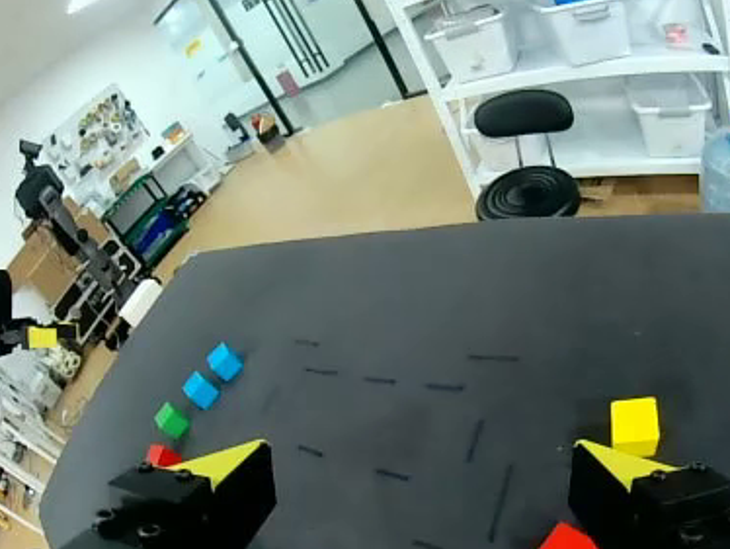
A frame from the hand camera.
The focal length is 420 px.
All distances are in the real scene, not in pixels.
[request] Distance, the spot at column 426, row 135 to the spot at column 598, row 233?
[reply] About 254.9 centimetres
[request] What's the camera depth reading for the spot at column 598, row 233?
[reply] About 36.1 centimetres
[request] Any idea how far the spot at column 701, row 444 is from the spot at column 135, row 165?
[reply] About 505.7 centimetres
[request] Need the camera-distance difference: the spot at column 135, row 165 minus the spot at column 693, row 122.
[reply] About 307.5 centimetres
